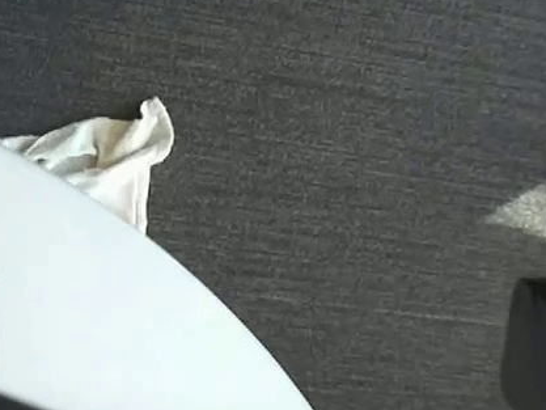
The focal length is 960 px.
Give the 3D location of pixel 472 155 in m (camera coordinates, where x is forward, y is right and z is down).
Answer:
(1.368, 0.258, -0.068)

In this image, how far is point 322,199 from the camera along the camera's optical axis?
1308 mm

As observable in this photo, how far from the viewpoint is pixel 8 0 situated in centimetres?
108.5

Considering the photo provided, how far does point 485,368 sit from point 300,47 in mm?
561

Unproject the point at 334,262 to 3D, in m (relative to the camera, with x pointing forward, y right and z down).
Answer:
(1.342, 0.078, 0.077)

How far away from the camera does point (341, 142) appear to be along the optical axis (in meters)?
1.294

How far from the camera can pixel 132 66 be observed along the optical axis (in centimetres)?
116.2

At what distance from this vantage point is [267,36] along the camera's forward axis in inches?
47.89

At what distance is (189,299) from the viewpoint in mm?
493

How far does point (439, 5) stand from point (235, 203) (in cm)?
36.2

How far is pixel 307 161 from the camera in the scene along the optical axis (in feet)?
4.212

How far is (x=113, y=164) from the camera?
3.781 feet

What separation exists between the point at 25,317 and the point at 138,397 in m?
0.076

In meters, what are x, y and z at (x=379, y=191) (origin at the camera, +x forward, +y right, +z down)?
(1.334, 0.135, -0.018)

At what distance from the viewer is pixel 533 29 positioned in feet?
4.423

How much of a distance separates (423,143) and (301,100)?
185mm

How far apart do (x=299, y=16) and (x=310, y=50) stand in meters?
0.047

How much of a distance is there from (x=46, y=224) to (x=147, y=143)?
72.4cm
